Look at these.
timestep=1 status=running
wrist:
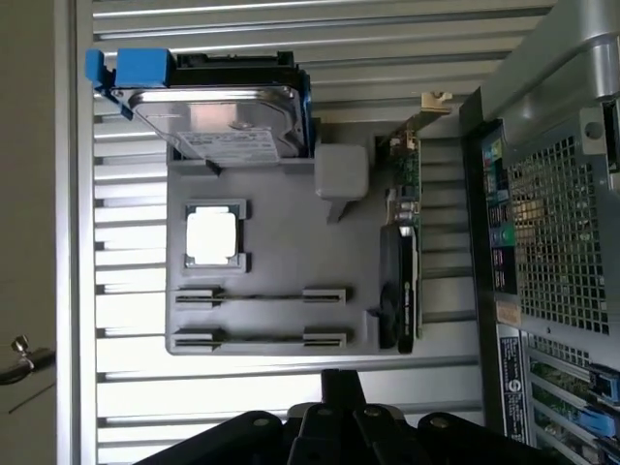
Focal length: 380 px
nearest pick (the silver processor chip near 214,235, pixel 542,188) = Pixel 542,188.
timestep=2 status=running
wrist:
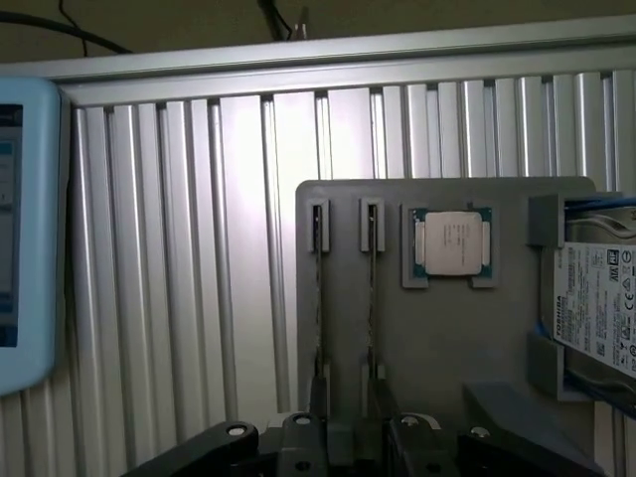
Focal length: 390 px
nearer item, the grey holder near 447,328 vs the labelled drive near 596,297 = The labelled drive.
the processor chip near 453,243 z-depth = 25.9 cm.
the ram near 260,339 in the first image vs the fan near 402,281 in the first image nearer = The fan.
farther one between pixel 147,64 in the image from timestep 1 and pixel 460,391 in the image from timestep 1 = Pixel 460,391 in the image from timestep 1.
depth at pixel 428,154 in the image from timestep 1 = 35.4 cm.
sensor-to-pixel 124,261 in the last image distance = 29.4 cm.
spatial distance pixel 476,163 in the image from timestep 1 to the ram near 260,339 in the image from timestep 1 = 24.4 cm.
